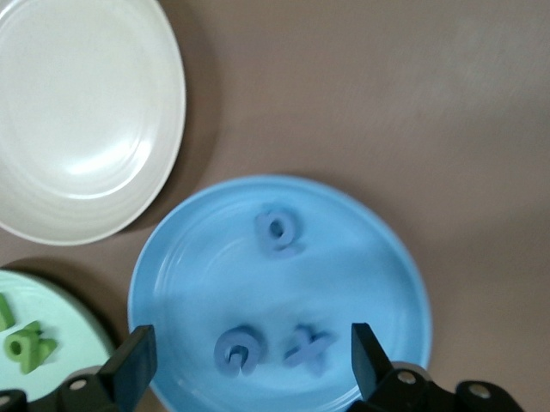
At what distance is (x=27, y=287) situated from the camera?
0.260m

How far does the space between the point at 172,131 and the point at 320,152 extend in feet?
0.331

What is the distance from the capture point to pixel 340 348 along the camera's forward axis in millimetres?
223

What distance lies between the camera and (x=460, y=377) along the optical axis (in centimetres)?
21.9

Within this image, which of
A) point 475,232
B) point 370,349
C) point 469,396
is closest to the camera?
point 469,396

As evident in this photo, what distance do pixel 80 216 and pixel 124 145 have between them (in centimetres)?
6.7

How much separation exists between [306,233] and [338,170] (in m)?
0.046

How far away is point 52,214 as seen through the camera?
25.8cm

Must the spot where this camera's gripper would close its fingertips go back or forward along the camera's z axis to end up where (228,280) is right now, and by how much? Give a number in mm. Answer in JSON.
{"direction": "forward", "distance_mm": 72}

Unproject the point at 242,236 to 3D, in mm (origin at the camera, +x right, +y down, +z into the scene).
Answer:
(-23, 20, 228)

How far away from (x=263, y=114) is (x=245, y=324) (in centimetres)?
14.7

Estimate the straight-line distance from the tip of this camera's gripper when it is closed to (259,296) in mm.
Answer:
69

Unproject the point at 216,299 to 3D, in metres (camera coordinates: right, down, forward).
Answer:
(-0.044, 0.067, 0.240)

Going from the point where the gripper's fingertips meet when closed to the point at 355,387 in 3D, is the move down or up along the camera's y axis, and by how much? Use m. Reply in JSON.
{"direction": "down", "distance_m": 0.060}

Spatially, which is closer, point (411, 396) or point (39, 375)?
point (411, 396)

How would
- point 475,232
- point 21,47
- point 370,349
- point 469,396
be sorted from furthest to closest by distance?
point 21,47, point 475,232, point 370,349, point 469,396

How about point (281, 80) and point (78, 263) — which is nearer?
point (281, 80)

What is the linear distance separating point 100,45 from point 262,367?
0.257 metres

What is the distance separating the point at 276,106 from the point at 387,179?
86 millimetres

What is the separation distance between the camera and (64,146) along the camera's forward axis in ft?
0.826

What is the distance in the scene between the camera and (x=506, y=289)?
0.683 feet

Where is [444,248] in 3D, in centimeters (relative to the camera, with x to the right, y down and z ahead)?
(10.7, 2.6, 21.0)

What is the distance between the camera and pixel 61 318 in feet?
0.877

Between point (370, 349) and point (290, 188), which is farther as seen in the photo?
point (290, 188)

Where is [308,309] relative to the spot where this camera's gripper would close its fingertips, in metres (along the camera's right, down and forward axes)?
(0.032, 0.010, 0.063)

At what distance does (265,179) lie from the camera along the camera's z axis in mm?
204

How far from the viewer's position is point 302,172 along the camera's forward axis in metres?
0.220
